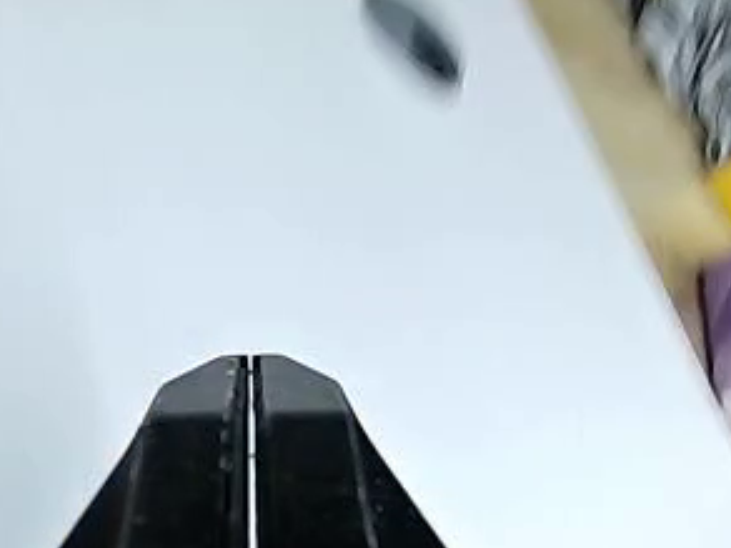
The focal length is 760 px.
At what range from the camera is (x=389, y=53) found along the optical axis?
0.32 metres

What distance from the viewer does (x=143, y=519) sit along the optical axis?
0.06 metres

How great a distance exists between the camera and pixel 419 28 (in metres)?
0.35

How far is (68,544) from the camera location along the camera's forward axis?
0.06m

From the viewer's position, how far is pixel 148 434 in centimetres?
7.0

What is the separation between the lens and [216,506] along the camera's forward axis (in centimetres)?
6.4
